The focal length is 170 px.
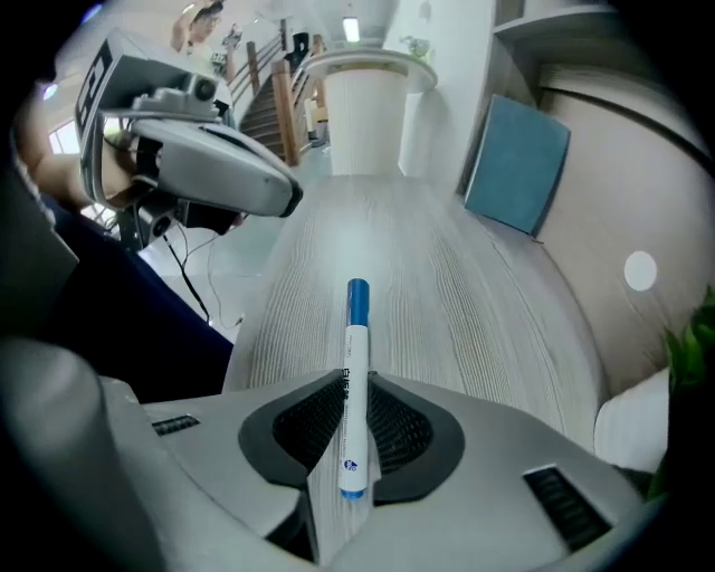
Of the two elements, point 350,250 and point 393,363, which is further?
point 350,250

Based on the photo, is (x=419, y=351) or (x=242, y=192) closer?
(x=242, y=192)

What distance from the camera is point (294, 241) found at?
0.706 ft

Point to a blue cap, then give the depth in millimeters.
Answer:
(358,303), 125 millimeters

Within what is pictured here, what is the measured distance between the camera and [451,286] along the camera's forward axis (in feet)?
0.553

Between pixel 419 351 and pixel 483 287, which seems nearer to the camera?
pixel 419 351

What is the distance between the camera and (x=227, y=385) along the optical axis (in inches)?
4.40

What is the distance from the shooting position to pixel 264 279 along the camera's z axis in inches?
7.03

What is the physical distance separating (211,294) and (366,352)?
1374 mm

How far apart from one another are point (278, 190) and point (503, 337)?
215mm

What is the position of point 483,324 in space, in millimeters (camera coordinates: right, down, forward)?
(123, 38, 141)

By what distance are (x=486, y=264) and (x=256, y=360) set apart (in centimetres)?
27.8

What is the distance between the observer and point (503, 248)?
20.7cm

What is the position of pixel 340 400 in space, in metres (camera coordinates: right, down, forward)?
(-0.011, 0.073, 0.095)

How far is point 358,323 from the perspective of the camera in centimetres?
11.8

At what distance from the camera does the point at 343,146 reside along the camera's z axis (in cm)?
51.7

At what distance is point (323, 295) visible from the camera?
16.5cm

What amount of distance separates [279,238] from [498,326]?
0.285 meters
